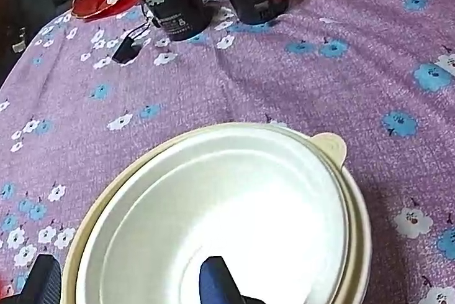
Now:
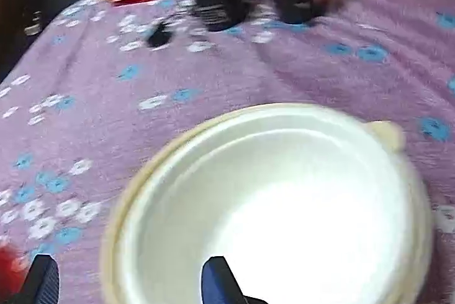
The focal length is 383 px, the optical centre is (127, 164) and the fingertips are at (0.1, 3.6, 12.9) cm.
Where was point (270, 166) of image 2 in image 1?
[219, 187]
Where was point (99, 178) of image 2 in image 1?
[76, 202]
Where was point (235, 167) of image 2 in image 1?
[185, 190]
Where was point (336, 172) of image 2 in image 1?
[280, 192]
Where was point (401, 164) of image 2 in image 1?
[341, 179]
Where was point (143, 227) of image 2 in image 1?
[97, 259]
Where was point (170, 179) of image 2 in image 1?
[125, 206]
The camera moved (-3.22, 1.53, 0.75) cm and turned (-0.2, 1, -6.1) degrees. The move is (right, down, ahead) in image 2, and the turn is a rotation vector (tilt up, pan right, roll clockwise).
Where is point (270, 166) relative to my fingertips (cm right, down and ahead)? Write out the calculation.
In image 1: (219, 187)
Lens distortion: too large to triangulate
Estimated depth: about 19.2 cm
Right of the camera: about 7.6 cm
Down from the camera: about 0.1 cm
Offset = (right, down, depth) - fingertips = (7.6, 0.1, 19.2) - (0.1, 3.6, 12.9) = (7.5, -3.5, 6.3) cm
Between the fingers? no
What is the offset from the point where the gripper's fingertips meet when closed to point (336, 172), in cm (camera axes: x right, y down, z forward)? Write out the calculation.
In image 1: (280, 192)
Lens distortion: too large to triangulate
Estimated depth: about 16.3 cm
Right of the camera: about 10.0 cm
Down from the camera: about 0.4 cm
Offset = (right, down, depth) - fingertips = (10.0, 0.4, 16.3) - (0.1, 3.6, 12.9) = (9.9, -3.2, 3.4) cm
Between the fingers? no
